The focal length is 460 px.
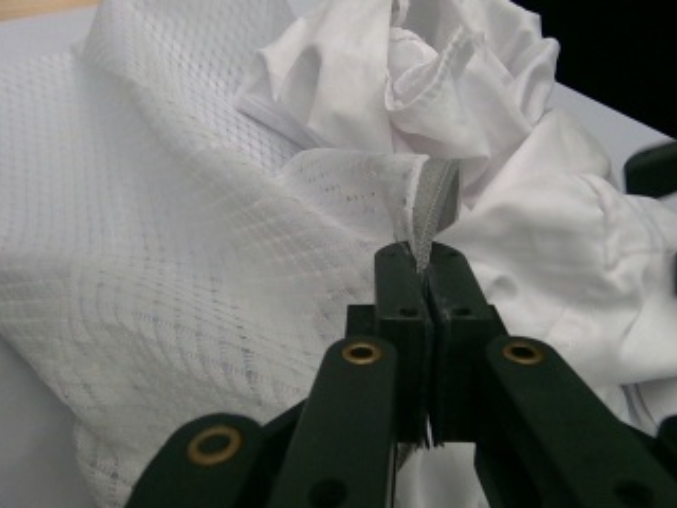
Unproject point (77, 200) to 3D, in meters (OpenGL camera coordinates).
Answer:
(-0.123, 0.026, -0.224)

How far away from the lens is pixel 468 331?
7.3cm

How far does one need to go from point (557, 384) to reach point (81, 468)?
14.4cm

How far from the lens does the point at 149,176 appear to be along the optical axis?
0.739 ft

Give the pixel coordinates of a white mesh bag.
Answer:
(134, 263)

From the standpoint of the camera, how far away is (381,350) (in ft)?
0.231

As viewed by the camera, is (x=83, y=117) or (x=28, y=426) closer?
(x=28, y=426)

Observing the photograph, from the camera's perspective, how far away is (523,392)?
0.059 meters

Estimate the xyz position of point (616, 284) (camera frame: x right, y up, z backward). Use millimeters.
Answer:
(89, -10, -141)

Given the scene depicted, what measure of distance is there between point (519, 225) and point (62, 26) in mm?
346

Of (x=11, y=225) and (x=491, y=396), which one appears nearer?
(x=491, y=396)

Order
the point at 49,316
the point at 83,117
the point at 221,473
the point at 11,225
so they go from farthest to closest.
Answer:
the point at 83,117 → the point at 11,225 → the point at 49,316 → the point at 221,473

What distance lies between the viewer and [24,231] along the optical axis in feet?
0.689

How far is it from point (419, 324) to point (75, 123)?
0.259m

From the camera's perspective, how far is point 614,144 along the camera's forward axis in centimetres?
32.2

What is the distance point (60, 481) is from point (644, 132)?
41.2 cm

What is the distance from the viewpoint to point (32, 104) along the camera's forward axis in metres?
0.270

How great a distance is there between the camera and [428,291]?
0.288 ft
